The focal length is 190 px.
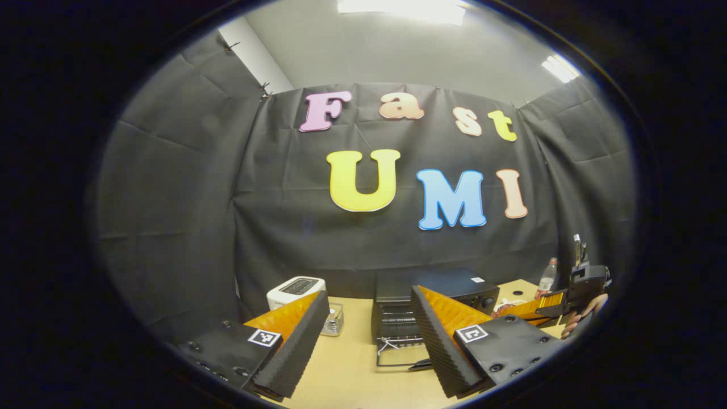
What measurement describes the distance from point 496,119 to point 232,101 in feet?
5.673

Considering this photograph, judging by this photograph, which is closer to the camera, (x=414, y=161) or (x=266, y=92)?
(x=414, y=161)

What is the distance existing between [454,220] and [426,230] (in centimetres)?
14.9

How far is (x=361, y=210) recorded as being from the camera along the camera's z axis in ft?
2.590

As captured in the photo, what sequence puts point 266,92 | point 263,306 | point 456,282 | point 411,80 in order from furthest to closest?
point 411,80
point 266,92
point 263,306
point 456,282

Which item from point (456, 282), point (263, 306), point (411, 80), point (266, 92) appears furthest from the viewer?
point (411, 80)

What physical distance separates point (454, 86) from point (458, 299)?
233.6cm

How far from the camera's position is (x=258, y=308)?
0.700 metres

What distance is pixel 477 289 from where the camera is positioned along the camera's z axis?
14.70 inches

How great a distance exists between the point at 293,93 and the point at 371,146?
76.7 centimetres

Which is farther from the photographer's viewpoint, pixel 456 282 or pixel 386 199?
pixel 386 199

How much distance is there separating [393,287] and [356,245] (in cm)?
32.9

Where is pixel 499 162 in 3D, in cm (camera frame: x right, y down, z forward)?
(79.0, -30.6, 80.7)

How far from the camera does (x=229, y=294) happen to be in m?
0.575

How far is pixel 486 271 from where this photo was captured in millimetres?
708

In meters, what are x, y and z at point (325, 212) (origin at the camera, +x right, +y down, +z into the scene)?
(-0.171, 0.019, 0.790)

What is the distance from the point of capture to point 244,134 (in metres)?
0.789

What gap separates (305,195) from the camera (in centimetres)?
80.7

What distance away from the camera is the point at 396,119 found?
88.8cm

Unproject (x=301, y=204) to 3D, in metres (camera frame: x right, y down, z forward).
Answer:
(-0.286, -0.019, 0.797)

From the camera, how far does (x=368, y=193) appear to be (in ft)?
2.691

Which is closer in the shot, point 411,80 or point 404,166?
point 404,166

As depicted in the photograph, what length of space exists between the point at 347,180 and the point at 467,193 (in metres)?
0.584
